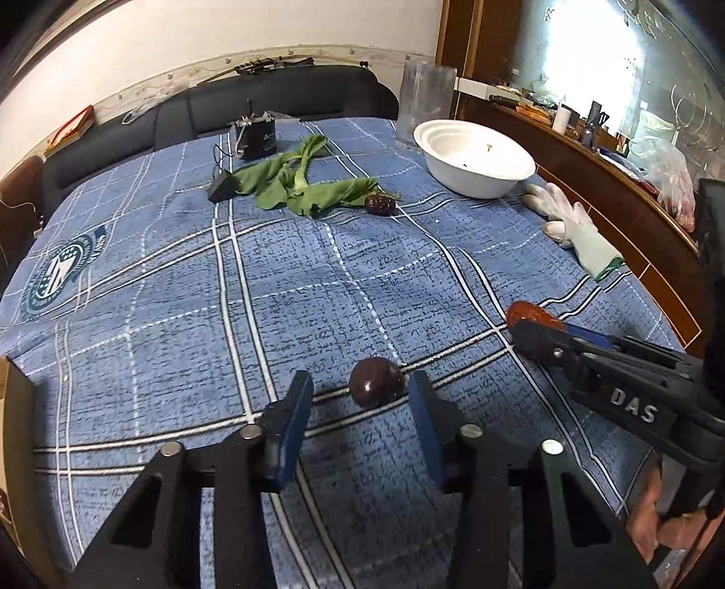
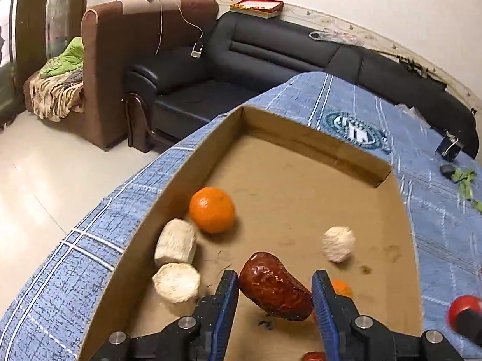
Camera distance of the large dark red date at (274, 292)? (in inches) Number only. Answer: 4.5
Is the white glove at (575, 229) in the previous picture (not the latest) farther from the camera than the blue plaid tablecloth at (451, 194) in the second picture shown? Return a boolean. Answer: False
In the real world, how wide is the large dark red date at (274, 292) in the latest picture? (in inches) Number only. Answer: 1.0
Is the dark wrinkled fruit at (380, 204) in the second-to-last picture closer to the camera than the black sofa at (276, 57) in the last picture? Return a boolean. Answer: True
